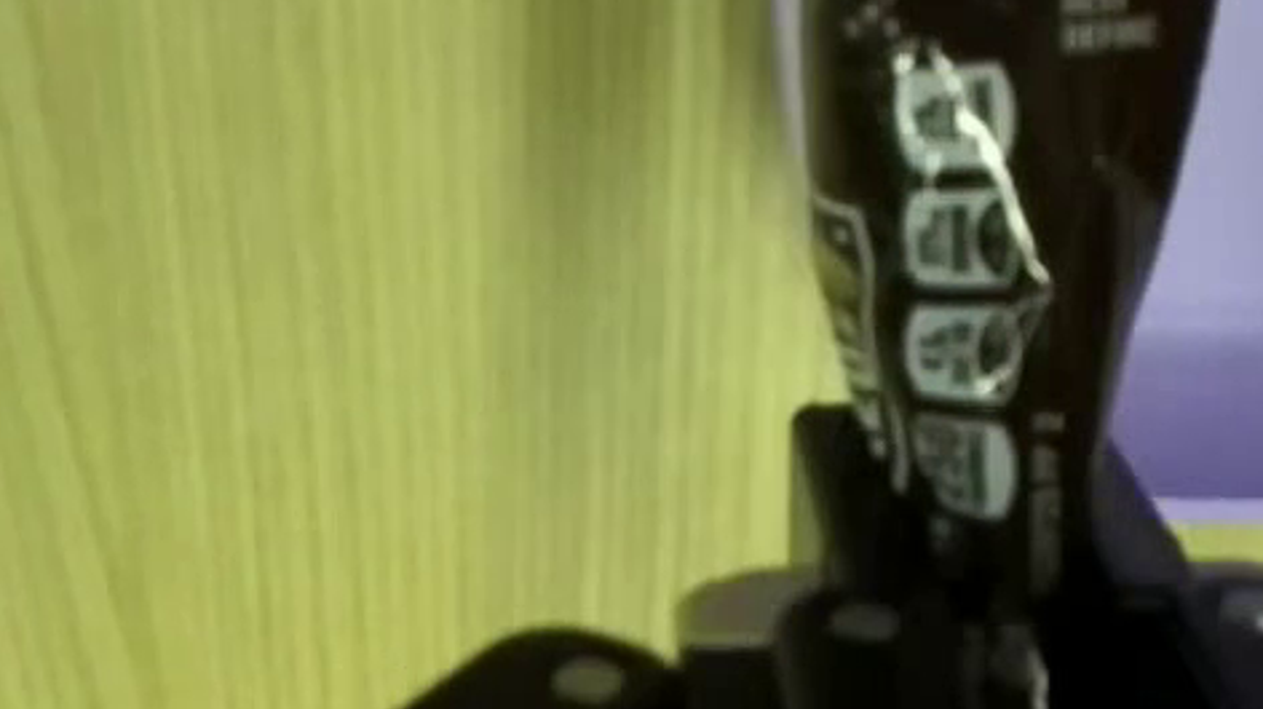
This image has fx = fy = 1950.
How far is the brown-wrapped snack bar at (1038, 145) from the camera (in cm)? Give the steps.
Physical size ≈ 2.6 cm
Edge pixels: (806, 95), (1175, 176)
Size in pixels = sqrt((1175 - 806)^2 + (176 - 95)^2) = 378 px
Depth = focal length * physical size / size in pixels = 1950 * 2.6 / 378 = 13.4 cm
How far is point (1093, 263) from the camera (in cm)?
13.4
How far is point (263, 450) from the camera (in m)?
0.30
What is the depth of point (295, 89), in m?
0.27
